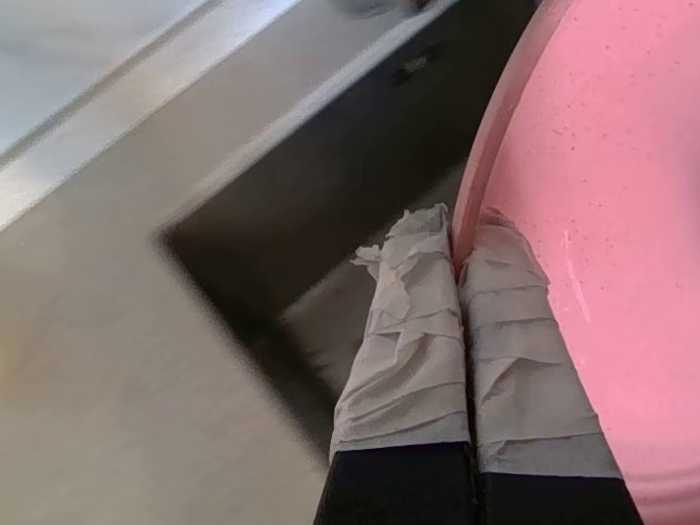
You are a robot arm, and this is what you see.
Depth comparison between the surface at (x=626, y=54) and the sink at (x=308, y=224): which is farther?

the sink at (x=308, y=224)

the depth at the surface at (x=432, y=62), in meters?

0.577 m

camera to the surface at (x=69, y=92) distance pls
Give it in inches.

19.9 in

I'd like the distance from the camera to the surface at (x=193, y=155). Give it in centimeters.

53.4 cm

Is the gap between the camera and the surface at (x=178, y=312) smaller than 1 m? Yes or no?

yes

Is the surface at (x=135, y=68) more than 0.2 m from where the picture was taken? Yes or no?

yes

